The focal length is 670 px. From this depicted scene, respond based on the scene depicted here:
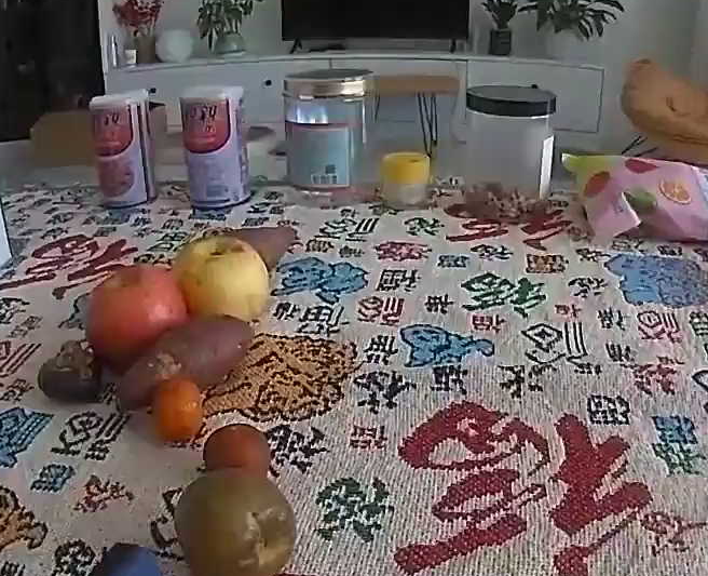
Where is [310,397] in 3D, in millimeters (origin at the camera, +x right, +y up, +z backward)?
(-25, -61, -369)

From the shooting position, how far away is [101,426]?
35.3cm

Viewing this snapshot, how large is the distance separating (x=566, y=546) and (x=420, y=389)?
131mm

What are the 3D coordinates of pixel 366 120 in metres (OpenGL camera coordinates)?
(0.010, 0.166, -0.646)

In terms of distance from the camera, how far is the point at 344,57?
2903 millimetres

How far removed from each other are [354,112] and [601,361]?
0.355 meters

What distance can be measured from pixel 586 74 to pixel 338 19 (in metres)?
1.147

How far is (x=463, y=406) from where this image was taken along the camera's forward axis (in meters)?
0.354

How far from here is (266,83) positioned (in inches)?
117.39

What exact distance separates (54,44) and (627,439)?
356.9 centimetres

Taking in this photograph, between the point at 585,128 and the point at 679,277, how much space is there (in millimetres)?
2492

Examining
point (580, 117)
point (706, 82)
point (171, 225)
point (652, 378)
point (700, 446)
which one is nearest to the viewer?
point (700, 446)

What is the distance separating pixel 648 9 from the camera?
8.592 feet

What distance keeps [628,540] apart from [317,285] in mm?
303

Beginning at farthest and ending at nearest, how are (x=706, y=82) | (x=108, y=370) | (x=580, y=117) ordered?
(x=580, y=117)
(x=706, y=82)
(x=108, y=370)

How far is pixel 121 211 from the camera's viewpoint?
69.0cm

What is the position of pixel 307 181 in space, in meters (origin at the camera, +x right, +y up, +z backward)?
(-0.047, 0.105, -0.651)

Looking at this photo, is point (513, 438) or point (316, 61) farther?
point (316, 61)

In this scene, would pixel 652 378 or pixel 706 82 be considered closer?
pixel 652 378

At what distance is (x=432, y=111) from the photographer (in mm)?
2811

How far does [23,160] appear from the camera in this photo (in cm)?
322.0

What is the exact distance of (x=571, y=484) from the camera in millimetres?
293

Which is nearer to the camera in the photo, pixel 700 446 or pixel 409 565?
pixel 409 565
